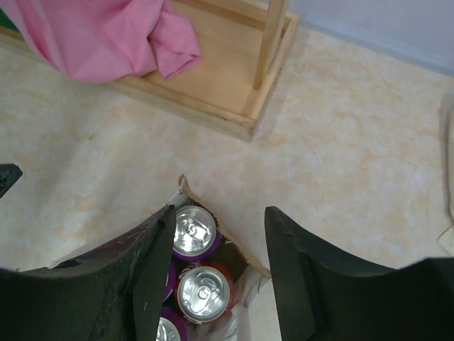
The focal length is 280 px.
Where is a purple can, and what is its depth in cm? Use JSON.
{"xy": [197, 236], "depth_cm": 30.1}
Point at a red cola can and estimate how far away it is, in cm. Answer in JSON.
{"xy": [203, 291], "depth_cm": 28.6}
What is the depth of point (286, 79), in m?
0.496
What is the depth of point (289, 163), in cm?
45.1
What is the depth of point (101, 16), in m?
0.428
